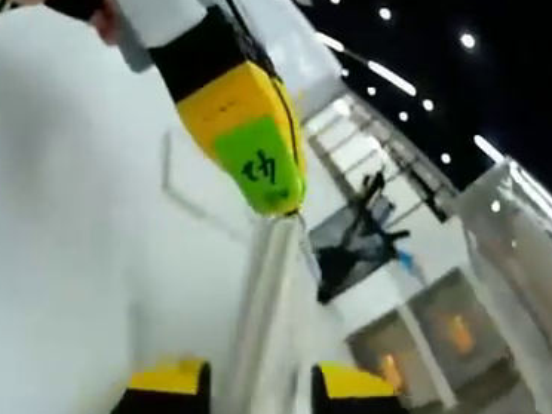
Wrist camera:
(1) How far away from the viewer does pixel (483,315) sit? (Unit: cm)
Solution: 21.6 cm
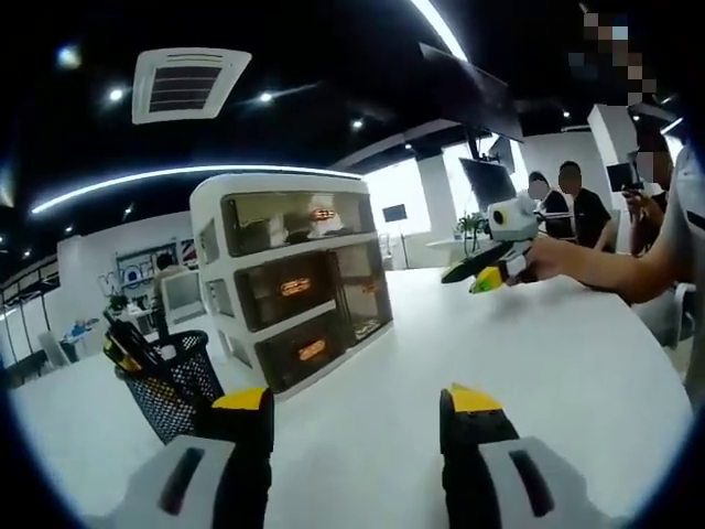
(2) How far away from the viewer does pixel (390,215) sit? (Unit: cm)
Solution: 477.0 cm
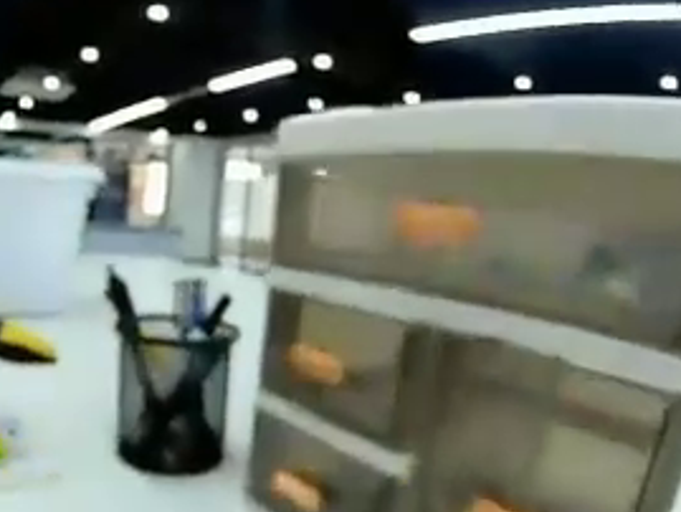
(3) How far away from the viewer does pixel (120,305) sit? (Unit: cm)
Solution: 34.1 cm
